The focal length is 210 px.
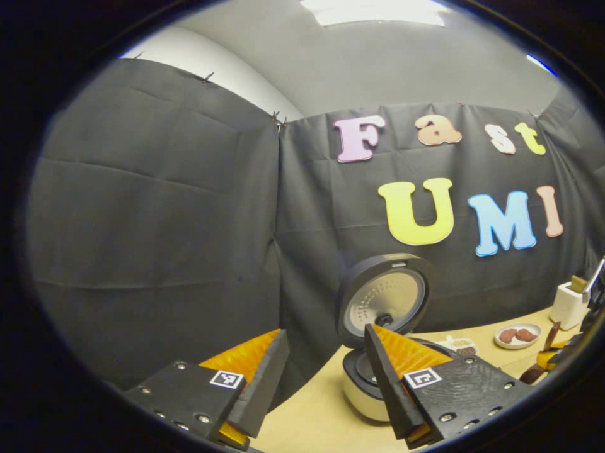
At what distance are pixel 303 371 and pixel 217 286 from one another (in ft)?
2.611

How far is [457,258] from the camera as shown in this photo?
0.675 metres

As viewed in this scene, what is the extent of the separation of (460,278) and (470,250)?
0.488 feet

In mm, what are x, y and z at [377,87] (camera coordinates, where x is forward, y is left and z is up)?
(1866, -889, 2063)

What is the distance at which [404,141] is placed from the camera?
34.64 inches

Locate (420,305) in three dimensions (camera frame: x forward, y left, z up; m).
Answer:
(0.394, -0.283, -0.222)

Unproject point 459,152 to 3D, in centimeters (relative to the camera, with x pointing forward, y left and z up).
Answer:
(73.1, -79.0, 44.2)

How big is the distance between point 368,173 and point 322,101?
2.314 metres

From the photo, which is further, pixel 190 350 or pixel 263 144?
pixel 263 144

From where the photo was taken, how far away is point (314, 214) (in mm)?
979

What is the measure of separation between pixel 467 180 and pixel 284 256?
1013 mm

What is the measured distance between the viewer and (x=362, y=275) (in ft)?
1.178

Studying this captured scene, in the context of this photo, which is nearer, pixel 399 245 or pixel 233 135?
pixel 399 245

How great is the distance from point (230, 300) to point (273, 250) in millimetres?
368

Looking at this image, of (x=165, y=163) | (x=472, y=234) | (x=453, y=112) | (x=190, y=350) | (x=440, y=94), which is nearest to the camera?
(x=190, y=350)

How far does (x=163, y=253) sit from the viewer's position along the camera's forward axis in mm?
542

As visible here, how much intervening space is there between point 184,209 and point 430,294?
0.820 metres

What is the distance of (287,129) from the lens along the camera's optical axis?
1194mm

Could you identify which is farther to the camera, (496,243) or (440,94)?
(440,94)

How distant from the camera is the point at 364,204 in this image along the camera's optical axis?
89.3 cm

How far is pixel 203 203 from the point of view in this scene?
28.37 inches

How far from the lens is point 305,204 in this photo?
100.8 centimetres

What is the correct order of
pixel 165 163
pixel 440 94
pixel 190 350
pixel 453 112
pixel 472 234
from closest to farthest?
1. pixel 190 350
2. pixel 165 163
3. pixel 472 234
4. pixel 453 112
5. pixel 440 94
